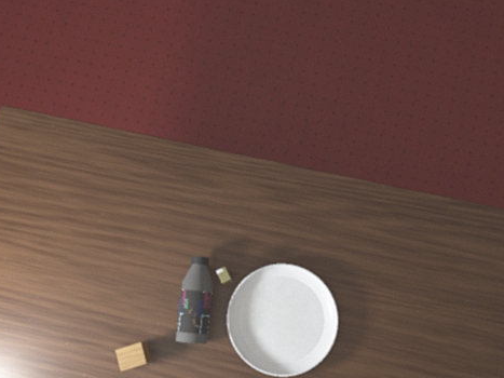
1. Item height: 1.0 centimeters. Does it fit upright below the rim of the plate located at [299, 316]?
Yes
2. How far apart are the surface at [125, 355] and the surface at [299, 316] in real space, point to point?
Around 29.1 centimeters
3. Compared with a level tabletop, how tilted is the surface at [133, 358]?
Around 0°
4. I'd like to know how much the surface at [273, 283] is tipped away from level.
Around 1°
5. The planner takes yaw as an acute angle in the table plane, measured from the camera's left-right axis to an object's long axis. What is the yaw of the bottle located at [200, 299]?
Around 85°
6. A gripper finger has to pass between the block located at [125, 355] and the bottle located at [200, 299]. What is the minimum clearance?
Around 5.2 centimeters
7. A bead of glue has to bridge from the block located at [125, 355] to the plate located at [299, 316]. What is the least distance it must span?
Around 13.8 centimeters
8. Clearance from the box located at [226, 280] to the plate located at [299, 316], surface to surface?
Around 1.4 centimeters
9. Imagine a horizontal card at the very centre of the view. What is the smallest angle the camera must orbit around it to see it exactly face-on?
Around 14°
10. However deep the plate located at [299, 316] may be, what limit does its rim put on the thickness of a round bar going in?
Around 17.8 centimeters
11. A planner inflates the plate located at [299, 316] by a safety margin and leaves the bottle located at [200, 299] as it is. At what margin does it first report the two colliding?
Around 2.9 centimeters
